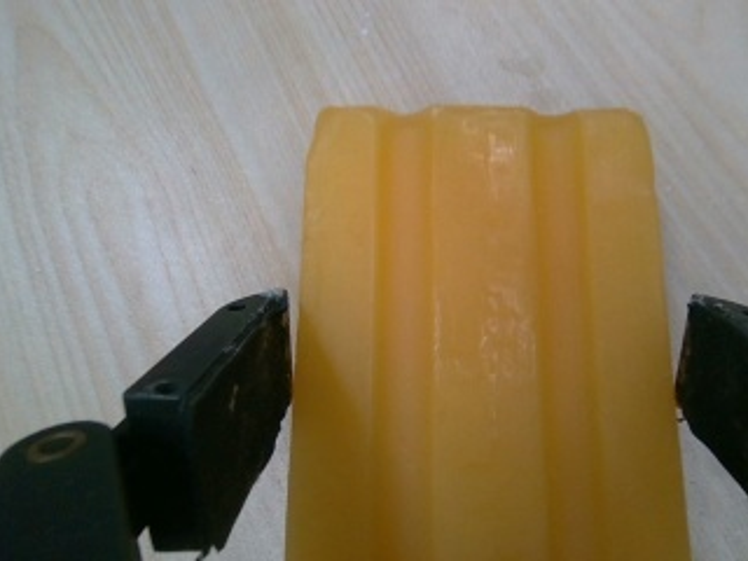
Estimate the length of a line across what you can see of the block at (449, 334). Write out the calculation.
Physical span ≈ 6.0 cm
Endpoints: (298, 334), (667, 334)
Span in the image = 667 - 298 = 369 px
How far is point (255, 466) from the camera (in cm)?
7.7
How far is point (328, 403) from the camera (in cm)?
8.0
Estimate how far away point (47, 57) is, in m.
0.14
